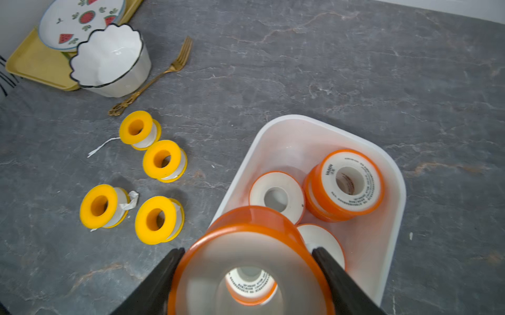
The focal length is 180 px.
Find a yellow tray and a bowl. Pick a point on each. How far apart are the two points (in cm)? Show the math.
Yellow tray: at (44, 72), depth ≈ 38.3 cm
Bowl: at (111, 61), depth ≈ 36.3 cm
Offset in the image plane ≈ 16.2 cm
Depth offset = 38.3 − 36.3 = 2.0 cm
Straight-line distance = √(offset in the image plane² + depth offset²) = √(16.2² + 2.0²) = 16.3 cm
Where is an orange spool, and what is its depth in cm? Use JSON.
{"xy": [251, 221], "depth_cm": 7.5}
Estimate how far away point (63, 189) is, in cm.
29.4
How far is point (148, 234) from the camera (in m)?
0.233
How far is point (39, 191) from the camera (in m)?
0.299
